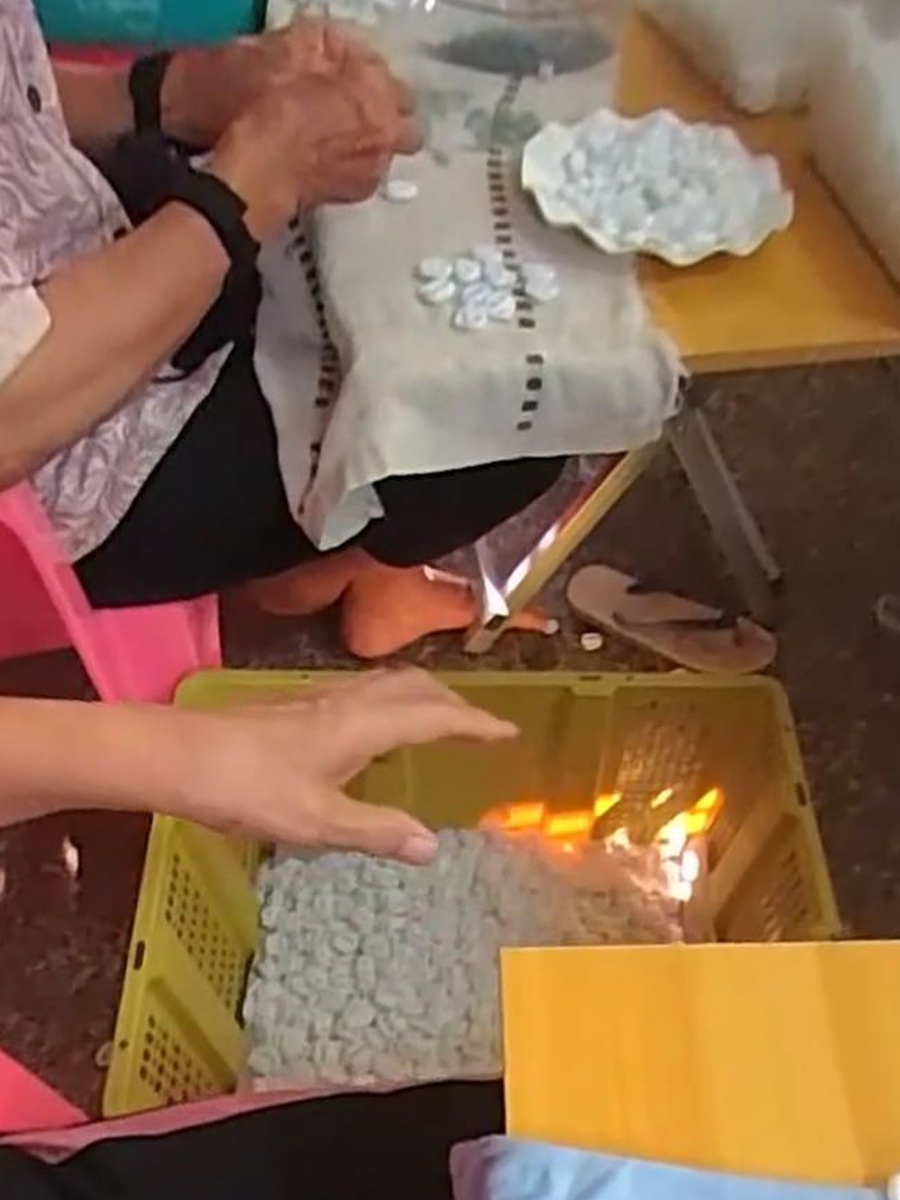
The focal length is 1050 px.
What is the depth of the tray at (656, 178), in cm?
76.0
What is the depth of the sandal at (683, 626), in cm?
119.5
